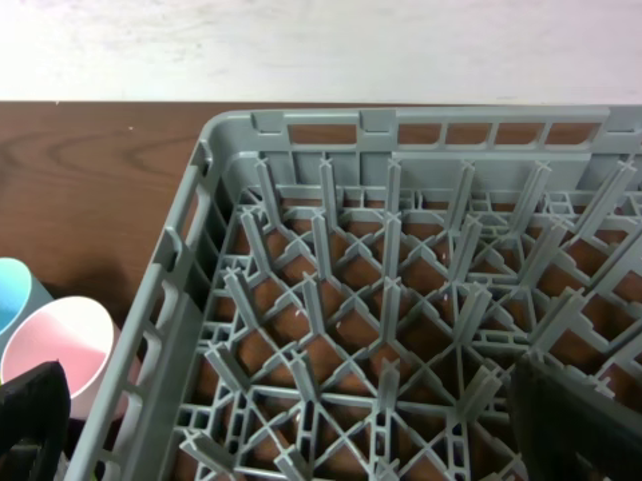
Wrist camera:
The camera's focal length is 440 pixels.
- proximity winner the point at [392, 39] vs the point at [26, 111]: point at [392, 39]
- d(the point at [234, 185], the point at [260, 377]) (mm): 186
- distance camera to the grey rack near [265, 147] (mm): 401
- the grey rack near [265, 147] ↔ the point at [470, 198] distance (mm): 192
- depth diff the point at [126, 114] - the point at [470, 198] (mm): 160
